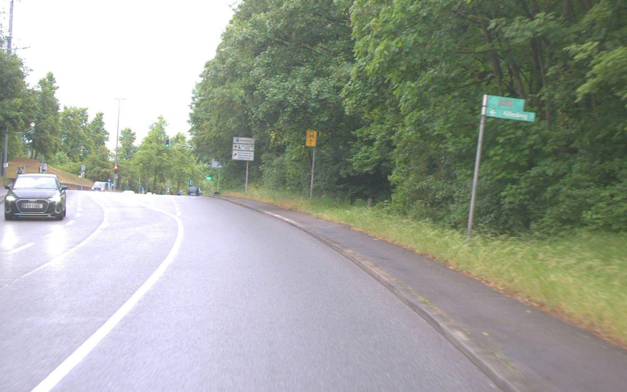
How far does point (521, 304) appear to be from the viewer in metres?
14.2

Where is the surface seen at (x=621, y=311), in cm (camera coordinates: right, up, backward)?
(281, -105, -1124)

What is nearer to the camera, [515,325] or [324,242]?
[515,325]

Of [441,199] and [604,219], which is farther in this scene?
[441,199]

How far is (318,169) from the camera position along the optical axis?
58.4 m

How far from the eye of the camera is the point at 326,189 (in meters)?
56.9

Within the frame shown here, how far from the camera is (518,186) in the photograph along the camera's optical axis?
25183mm

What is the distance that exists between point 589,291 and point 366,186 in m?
38.1

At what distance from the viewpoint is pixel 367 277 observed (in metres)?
18.8

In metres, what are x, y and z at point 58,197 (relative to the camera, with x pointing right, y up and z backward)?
(-7.98, -0.05, -38.44)

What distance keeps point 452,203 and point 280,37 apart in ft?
71.5

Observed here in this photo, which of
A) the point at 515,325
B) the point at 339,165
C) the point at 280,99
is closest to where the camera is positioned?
the point at 515,325

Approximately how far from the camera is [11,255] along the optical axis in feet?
73.4

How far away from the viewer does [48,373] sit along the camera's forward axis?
941 centimetres

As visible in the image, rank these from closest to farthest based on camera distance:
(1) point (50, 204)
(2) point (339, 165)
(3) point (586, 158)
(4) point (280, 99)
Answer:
(3) point (586, 158) → (1) point (50, 204) → (4) point (280, 99) → (2) point (339, 165)

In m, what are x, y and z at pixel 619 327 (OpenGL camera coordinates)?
(2.78, -1.18, -11.17)

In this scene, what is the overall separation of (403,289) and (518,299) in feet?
5.60

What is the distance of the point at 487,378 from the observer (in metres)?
9.33

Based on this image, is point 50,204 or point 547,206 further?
point 50,204

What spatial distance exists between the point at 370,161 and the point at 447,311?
33.1m

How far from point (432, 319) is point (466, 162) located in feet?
54.9

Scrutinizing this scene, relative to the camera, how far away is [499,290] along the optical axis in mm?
15813

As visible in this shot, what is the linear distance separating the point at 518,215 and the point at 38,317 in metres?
15.6
